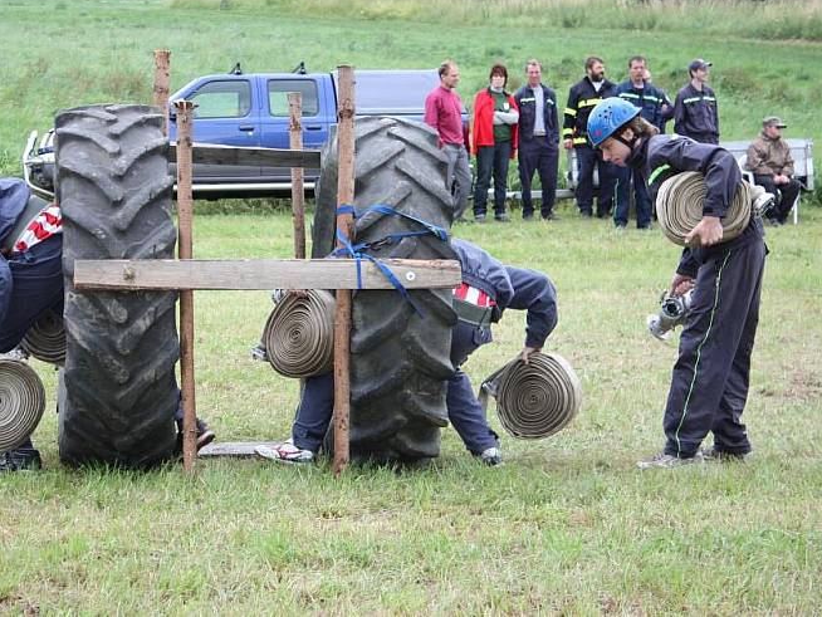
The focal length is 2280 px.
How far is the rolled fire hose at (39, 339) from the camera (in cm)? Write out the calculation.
Edges: (55, 313), (55, 365)
Actual size ~ 30.5 cm
Apparent size = 365 - 313 = 52 px
Depth = focal length * actual size / apparent size = 2280 * 30.5 / 52 = 1337.3 cm
